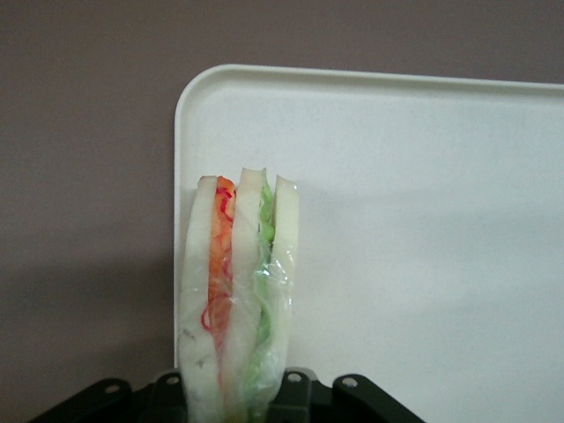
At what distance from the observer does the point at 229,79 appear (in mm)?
216

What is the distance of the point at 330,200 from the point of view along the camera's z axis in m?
0.223

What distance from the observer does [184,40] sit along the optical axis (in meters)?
0.216

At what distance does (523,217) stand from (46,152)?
0.317 meters

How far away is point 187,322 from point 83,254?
5.02 inches

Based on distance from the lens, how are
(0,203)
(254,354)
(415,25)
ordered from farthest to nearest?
1. (415,25)
2. (0,203)
3. (254,354)

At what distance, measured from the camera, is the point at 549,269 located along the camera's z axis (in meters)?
0.242

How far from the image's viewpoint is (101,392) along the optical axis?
101 millimetres

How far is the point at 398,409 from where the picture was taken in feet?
0.324

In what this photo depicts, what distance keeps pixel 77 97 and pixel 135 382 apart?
0.179 metres

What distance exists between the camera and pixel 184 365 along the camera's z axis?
4.39 inches

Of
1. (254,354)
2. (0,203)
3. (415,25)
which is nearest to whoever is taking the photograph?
(254,354)

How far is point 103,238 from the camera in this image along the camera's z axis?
0.209 meters

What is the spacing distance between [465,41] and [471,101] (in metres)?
0.042

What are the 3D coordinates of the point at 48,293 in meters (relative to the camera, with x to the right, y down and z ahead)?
(-0.143, 0.047, 0.205)

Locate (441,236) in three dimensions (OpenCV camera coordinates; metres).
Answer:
(0.107, 0.014, 0.232)

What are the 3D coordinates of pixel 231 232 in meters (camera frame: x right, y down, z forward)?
(-0.020, 0.006, 0.129)

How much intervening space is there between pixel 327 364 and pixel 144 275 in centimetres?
13.0

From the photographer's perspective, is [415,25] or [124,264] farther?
[415,25]

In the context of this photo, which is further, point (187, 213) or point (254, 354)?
point (187, 213)

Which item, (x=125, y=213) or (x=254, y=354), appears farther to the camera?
(x=125, y=213)

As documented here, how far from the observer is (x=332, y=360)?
0.222 m

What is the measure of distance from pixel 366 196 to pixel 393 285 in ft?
0.206
